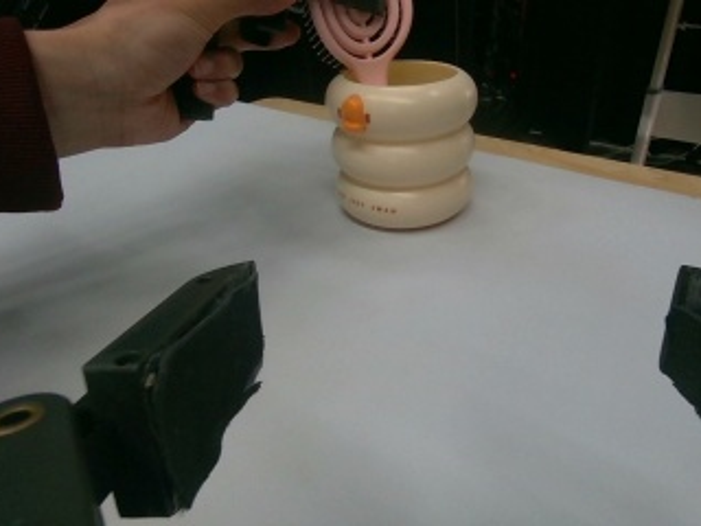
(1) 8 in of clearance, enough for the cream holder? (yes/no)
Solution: yes
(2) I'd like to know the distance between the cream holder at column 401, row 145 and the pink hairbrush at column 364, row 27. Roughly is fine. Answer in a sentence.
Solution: The real-world distance between the cream holder at column 401, row 145 and the pink hairbrush at column 364, row 27 is approximately 3 in.
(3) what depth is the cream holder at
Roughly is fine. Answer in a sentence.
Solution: Looking through the camera, the cream holder is about 12 in away.
